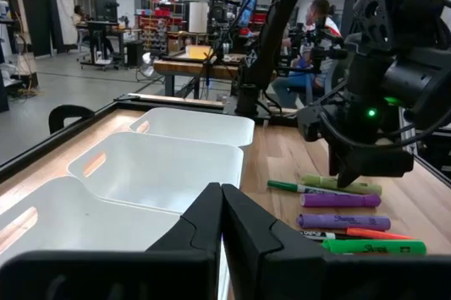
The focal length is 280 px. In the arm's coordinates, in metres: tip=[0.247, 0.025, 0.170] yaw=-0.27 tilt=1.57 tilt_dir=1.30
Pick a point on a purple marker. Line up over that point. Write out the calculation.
Purple marker: at (309, 220)
Where the gripper would land: below the image
Gap right in the image: about 0.138 m
Gap up in the image: about 0.204 m
Image right, in the arm's axes = (cos(yaw), sin(yaw)) = (cos(-0.27), sin(-0.27)) = (0.964, -0.267)
Image up, in the arm's axes = (-sin(yaw), cos(yaw)) = (0.267, 0.964)
Move = gap right * image right + gap up * image up = 0.138 * (0.964, -0.267) + 0.204 * (0.267, 0.964) = (0.188, 0.160) m
Goal = tip + move = (0.247, 0.025) + (0.188, 0.160) = (0.435, 0.185) m
Length of the move = sqrt(0.188^2 + 0.160^2) = 0.247 m
Lined up already (within 0.02 m)? 0.247 >= 0.02, so no
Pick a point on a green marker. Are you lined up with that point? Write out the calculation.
Green marker: at (340, 246)
Where the gripper would land: below the image
Gap right in the image: about 0.158 m
Gap up in the image: about 0.160 m
Image right, in the arm's axes = (cos(yaw), sin(yaw)) = (cos(-0.27), sin(-0.27)) = (0.964, -0.267)
Image up, in the arm's axes = (-sin(yaw), cos(yaw)) = (0.267, 0.964)
Move = gap right * image right + gap up * image up = 0.158 * (0.964, -0.267) + 0.160 * (0.267, 0.964) = (0.195, 0.112) m
Goal = tip + move = (0.247, 0.025) + (0.195, 0.112) = (0.442, 0.137) m
Length of the move = sqrt(0.195^2 + 0.112^2) = 0.225 m
Lined up (within 0.02 m)? 0.225 >= 0.02, so no
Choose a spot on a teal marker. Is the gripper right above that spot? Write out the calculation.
Teal marker: at (286, 186)
Where the gripper would land: below the image
Gap right in the image: about 0.134 m
Gap up in the image: about 0.293 m
Image right, in the arm's axes = (cos(yaw), sin(yaw)) = (cos(-0.27), sin(-0.27)) = (0.964, -0.267)
Image up, in the arm's axes = (-sin(yaw), cos(yaw)) = (0.267, 0.964)
Move = gap right * image right + gap up * image up = 0.134 * (0.964, -0.267) + 0.293 * (0.267, 0.964) = (0.207, 0.247) m
Goal = tip + move = (0.247, 0.025) + (0.207, 0.247) = (0.454, 0.272) m
Length of the move = sqrt(0.207^2 + 0.247^2) = 0.322 m
Lined up (within 0.02 m)? 0.322 >= 0.02, so no
